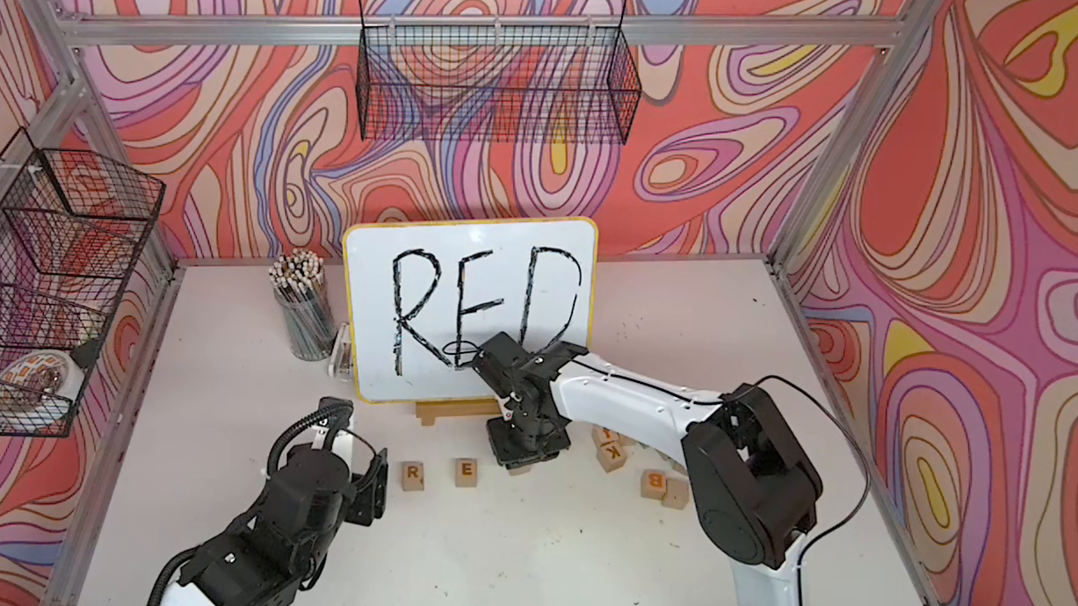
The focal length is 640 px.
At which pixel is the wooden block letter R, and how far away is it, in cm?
(413, 476), 91.8 cm
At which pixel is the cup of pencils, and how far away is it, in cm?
(299, 280), 94.7 cm
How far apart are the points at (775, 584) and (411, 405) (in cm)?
54.3
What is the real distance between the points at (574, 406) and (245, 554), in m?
0.348
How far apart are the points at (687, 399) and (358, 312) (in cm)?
48.4
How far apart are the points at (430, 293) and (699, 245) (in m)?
0.638
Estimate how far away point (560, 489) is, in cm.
93.4
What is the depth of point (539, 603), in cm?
84.1
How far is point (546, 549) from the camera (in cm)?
88.2
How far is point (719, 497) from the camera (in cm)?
52.2
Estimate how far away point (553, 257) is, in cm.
88.9
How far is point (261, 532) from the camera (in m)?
0.594
